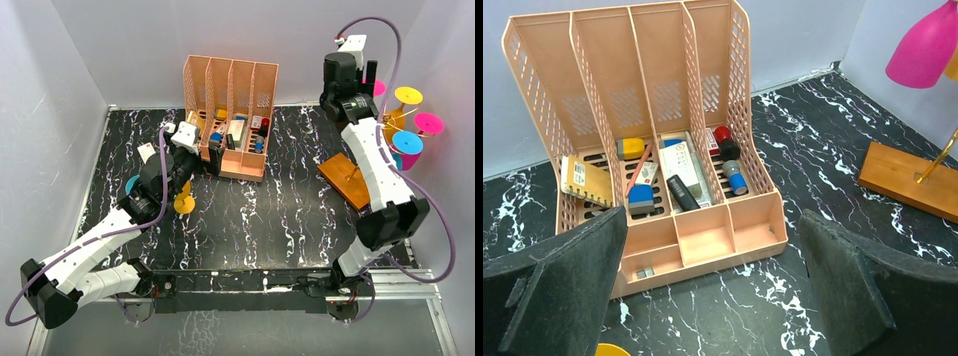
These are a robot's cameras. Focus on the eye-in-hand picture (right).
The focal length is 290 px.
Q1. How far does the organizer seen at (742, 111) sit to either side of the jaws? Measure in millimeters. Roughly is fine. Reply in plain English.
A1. 48 millimeters right, approximately.

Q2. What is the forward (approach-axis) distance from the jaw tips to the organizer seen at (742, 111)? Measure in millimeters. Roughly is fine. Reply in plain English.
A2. 341 millimeters along the approach axis.

